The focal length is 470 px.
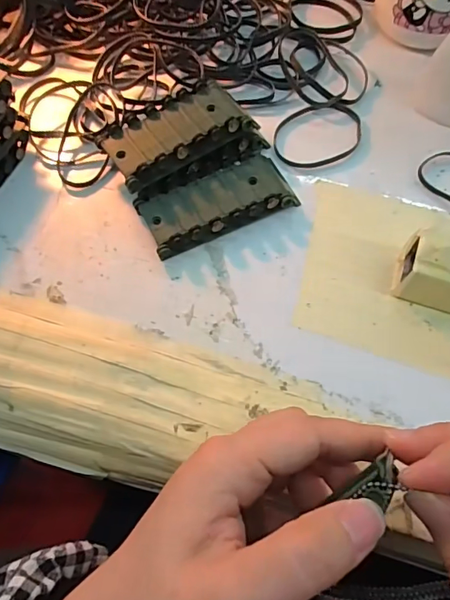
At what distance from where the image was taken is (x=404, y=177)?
318mm

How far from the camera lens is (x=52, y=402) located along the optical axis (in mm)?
243

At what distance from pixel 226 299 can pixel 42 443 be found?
0.125 metres

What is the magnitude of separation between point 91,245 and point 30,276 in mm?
40

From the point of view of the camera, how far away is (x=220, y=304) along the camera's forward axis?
0.901 feet

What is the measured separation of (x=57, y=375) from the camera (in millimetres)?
246

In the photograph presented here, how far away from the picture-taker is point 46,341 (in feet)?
0.838

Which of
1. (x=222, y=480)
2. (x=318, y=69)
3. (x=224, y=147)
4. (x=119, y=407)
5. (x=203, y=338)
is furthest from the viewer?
(x=318, y=69)

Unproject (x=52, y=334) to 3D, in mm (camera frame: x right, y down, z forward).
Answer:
(-95, 19, 259)

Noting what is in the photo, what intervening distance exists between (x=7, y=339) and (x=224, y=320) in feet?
0.388

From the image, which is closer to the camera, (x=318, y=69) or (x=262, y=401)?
(x=262, y=401)

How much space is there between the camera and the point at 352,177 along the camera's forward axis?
12.54 inches

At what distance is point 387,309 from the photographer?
0.275 metres

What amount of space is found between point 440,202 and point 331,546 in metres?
0.244

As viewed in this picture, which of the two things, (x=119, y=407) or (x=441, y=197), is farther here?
(x=441, y=197)

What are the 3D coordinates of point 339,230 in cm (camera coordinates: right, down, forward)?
(7.2, -4.4, 30.0)

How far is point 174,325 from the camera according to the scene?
10.59 inches

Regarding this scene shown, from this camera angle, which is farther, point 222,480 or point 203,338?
point 203,338

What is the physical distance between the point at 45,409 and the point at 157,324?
0.241 feet

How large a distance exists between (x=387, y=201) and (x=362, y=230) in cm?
3.0

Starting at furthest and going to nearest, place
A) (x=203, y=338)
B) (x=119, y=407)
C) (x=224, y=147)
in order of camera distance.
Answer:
(x=224, y=147) → (x=203, y=338) → (x=119, y=407)

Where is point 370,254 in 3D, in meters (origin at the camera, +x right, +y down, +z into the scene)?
(0.090, -0.028, 0.292)

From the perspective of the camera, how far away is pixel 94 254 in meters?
0.287
